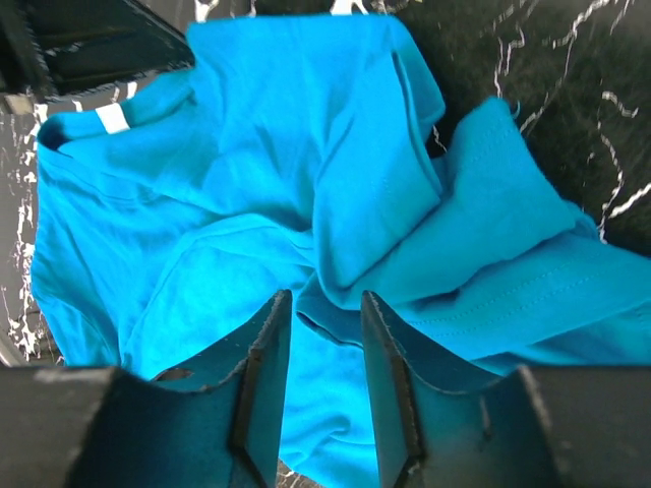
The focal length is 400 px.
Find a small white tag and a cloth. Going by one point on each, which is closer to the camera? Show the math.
Small white tag: at (112, 116), depth ~ 28.3 cm
Cloth: at (270, 168), depth ~ 21.6 cm
Depths: 21.6 < 28.3
Answer: cloth
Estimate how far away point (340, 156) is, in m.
0.172
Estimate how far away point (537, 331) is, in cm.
13.7
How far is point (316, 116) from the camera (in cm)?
19.9
